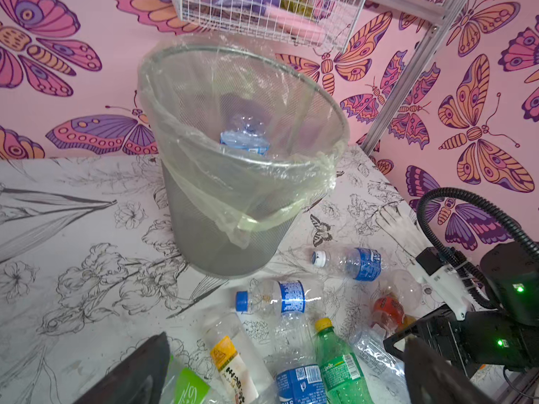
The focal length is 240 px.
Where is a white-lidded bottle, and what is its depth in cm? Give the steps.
Location: (246, 378)
Endpoints: (222, 381), (262, 361)
Size in the image = √((262 − 222)² + (381 − 361)²) = 45 px
Actual size ≈ 6.2 cm
Distance = focal length × actual size ÷ size in the image = 240 × 6.2 ÷ 45 = 33.1 cm
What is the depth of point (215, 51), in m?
0.37
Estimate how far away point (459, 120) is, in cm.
66.7
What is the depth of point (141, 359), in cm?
7.7
